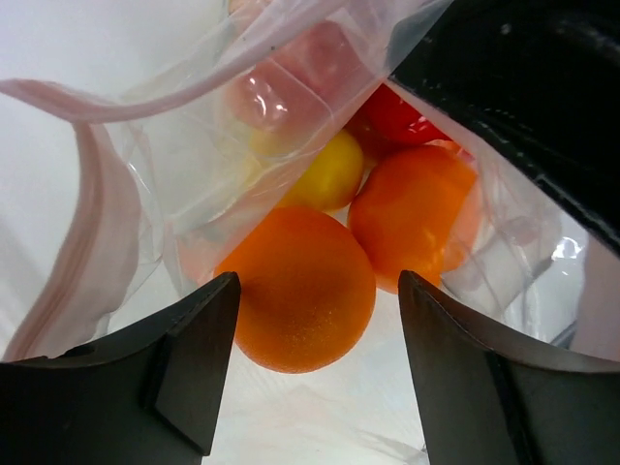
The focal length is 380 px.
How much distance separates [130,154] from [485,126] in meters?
0.229

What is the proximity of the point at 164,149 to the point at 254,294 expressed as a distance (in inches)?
5.49

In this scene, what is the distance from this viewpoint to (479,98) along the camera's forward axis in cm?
7.3

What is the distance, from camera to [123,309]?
246 millimetres

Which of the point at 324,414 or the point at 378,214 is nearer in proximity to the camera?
the point at 378,214

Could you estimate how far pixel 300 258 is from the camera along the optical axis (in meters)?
0.160

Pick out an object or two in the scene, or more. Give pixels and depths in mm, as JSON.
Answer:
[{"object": "bag", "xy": [107, 194], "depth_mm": 239}, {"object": "lemon", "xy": [329, 174], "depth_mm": 190}, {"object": "orange", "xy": [300, 291], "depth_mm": 159}]

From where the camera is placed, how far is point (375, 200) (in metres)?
0.195

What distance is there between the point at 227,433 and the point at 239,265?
16.8 centimetres

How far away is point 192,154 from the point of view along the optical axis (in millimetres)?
246

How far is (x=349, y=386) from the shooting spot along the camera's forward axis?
0.284 metres

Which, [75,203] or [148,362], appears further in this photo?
[75,203]

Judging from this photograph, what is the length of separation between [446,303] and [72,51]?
262 mm

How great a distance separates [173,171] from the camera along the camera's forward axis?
24.6cm

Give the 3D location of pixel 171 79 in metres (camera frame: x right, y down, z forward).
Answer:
(-0.093, -0.100, 0.244)

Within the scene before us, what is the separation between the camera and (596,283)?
0.321 metres

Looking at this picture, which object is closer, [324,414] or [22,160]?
[22,160]

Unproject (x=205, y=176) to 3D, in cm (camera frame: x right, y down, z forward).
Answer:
(-7.1, -3.7, 24.7)
